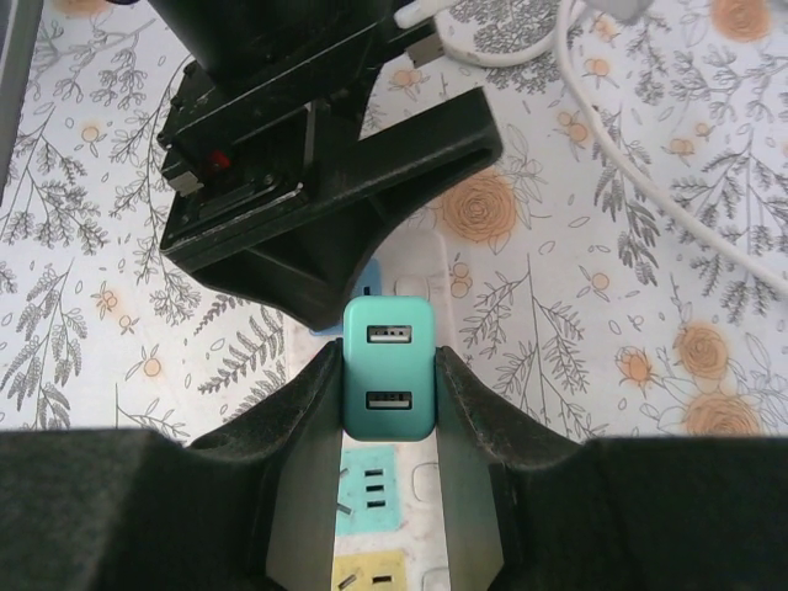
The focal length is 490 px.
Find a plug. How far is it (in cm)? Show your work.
Position in the image: (389, 383)
Endpoints: (389, 296), (389, 441)
Apparent span = 441 - 296 = 145 px
Real span: about 3.9 cm
Distance = focal length * real span / apparent span = 490 * 3.9 / 145 = 13.2 cm
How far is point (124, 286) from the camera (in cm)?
24.8
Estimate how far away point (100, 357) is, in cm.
23.9
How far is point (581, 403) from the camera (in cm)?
24.7
